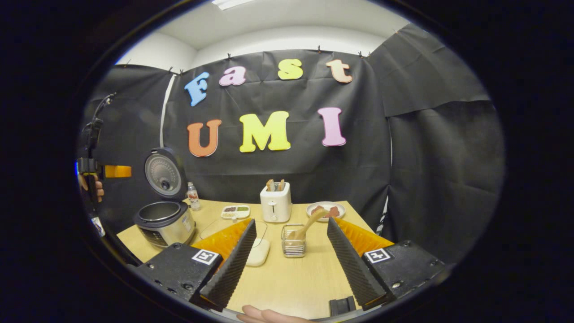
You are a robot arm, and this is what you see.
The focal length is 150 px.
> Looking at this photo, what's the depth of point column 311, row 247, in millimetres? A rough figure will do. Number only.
437
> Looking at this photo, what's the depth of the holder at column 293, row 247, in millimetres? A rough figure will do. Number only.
386
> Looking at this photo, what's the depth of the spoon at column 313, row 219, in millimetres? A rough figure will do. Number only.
370
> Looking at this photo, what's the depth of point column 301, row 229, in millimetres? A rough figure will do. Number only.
408
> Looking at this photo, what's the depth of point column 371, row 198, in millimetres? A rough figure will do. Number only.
954
